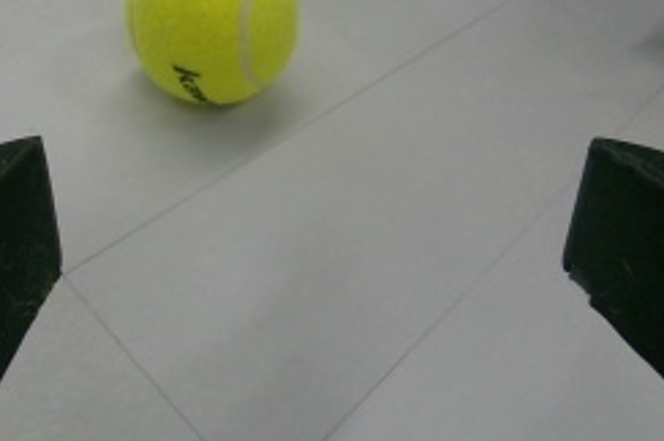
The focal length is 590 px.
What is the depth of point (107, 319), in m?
0.18
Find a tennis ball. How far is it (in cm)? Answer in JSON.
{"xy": [213, 6], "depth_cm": 19.9}
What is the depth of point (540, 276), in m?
0.21
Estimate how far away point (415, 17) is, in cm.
30.9
